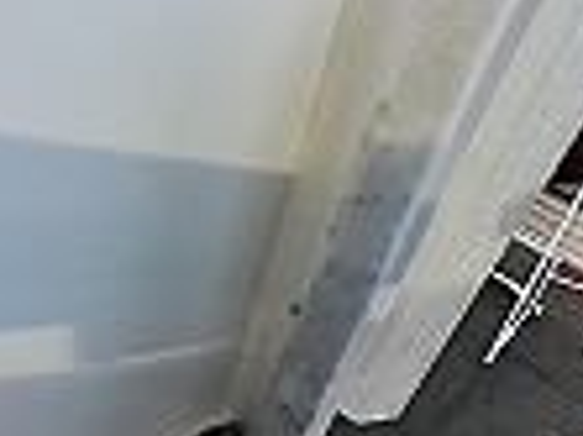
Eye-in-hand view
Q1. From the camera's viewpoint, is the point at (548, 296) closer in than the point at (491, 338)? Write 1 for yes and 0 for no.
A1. 0

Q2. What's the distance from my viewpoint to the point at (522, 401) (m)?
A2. 1.46 m

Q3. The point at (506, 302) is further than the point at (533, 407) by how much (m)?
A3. 0.51 m

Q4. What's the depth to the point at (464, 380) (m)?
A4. 1.49 m

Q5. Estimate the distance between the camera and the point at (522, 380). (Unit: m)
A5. 1.55 m

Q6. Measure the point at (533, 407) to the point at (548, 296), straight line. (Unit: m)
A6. 0.80 m

